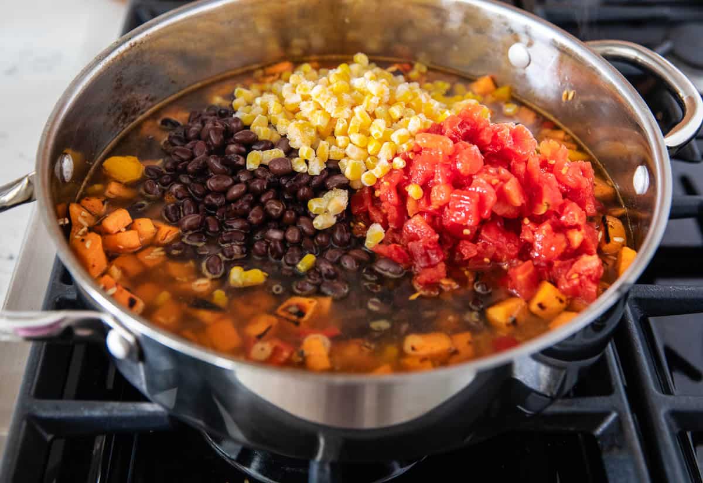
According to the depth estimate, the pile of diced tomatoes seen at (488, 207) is 45.7 cm from the camera.
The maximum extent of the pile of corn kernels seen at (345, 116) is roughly 12.1 cm.
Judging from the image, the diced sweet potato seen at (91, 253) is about 2.0 cm long.
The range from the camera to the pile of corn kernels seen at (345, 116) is 50.5 cm.
